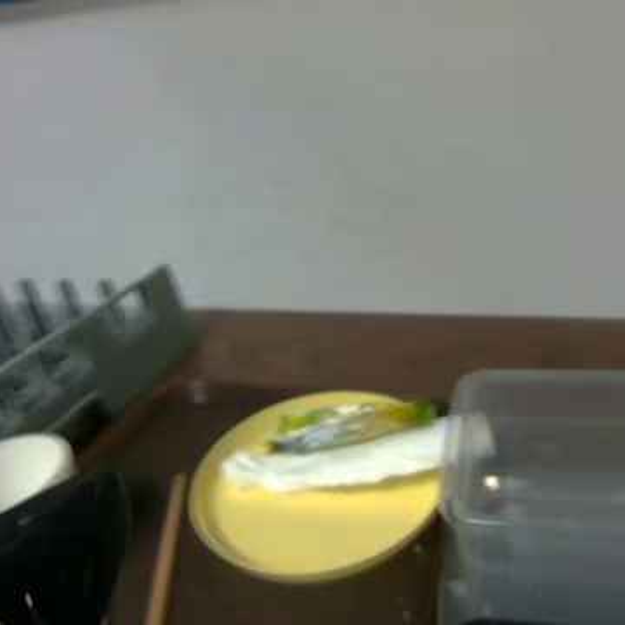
Question: What's the approach distance from the fingertips to the wooden chopstick?
Answer: 0.212 metres

Question: left or right of the jaws: the wooden chopstick
Answer: left

Question: Question for the scene: gripper goes 0.3 metres ahead in its facing direction — is the white bowl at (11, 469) still beyond it?
Answer: nope

Question: The round yellow plate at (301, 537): how do the jaws need to move on all three axes to get there?
Answer: 0.066 metres left, 0.223 metres down, 0.206 metres forward

